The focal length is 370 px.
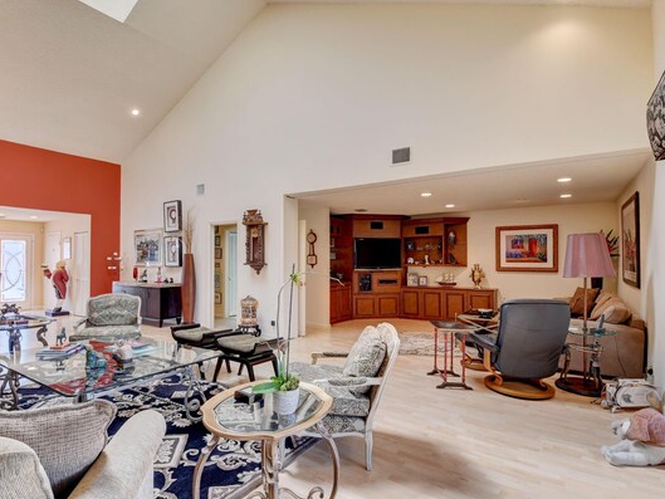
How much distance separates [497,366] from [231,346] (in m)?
2.65

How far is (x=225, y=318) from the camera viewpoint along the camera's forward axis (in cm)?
828

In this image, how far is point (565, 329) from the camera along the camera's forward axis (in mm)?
3735

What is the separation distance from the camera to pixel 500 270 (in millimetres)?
7939

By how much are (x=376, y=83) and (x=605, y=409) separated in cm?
454

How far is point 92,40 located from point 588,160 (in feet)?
23.0

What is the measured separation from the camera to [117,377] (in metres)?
2.65

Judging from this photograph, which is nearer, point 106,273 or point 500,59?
point 500,59

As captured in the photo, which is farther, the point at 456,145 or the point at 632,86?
the point at 456,145

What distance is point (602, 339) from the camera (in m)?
4.31

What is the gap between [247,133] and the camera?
657cm

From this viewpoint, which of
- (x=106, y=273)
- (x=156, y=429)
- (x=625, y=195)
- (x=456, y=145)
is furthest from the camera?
(x=106, y=273)

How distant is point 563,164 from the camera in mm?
4322

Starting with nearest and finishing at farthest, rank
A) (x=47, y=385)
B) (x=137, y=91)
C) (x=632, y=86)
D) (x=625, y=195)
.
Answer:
(x=47, y=385), (x=632, y=86), (x=625, y=195), (x=137, y=91)

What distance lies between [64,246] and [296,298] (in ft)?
21.7

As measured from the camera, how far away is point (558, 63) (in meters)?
4.14

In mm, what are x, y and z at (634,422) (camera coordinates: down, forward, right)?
(1191, 2704, 2051)

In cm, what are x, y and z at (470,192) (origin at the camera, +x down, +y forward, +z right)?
(-89, 607, 215)

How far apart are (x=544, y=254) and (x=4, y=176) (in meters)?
10.5

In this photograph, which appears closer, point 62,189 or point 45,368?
point 45,368

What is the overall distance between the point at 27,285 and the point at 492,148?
11.3 meters

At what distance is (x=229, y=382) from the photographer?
12.7 ft

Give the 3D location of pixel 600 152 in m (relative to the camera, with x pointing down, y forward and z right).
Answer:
(-0.96, 3.95, 2.64)
